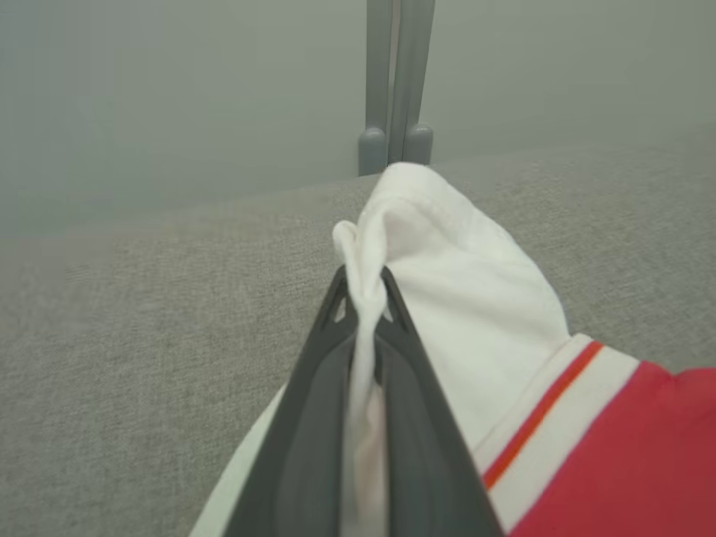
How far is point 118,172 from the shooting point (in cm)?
45.3

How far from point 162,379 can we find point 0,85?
43.7cm

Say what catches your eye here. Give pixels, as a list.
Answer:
- white sleeve (470, 297)

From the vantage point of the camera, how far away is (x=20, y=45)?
1.089ft

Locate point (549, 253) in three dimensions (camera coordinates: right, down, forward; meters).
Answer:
(0.097, -0.008, 0.186)

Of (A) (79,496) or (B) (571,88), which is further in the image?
(B) (571,88)

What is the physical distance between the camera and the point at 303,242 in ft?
0.633

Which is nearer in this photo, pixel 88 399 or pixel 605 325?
pixel 88 399

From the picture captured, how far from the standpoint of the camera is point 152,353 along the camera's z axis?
0.146m

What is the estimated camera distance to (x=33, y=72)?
351mm

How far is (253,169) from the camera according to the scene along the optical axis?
49.9 cm

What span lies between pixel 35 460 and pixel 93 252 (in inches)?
4.30

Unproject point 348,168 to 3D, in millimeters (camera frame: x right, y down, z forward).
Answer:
(-14, -149, 535)

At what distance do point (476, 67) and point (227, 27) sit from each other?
0.305 meters

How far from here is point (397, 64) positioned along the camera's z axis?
1.444ft

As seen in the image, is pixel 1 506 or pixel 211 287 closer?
pixel 1 506

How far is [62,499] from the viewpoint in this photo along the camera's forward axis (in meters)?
0.111

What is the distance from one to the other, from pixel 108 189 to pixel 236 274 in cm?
41.1
